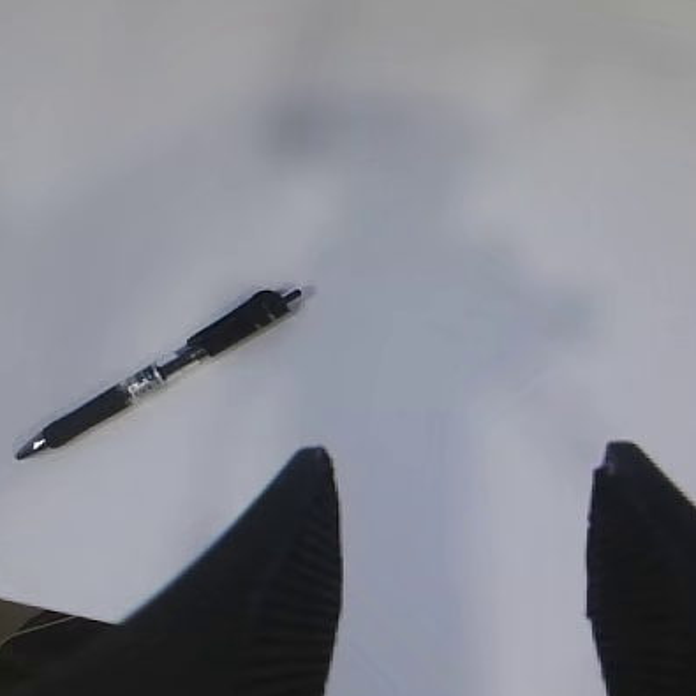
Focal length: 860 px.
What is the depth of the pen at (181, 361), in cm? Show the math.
Physical size ≈ 14.2 cm
Edges: (32, 455), (296, 289)
Size in the image = √((296 − 32)² + (455 − 289)²) = 312 px
Depth = focal length × physical size ÷ size in the image = 860 × 14.2 ÷ 312 = 39.1 cm
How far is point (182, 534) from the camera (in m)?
0.397
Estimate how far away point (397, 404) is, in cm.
40.8
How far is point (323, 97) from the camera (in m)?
0.451
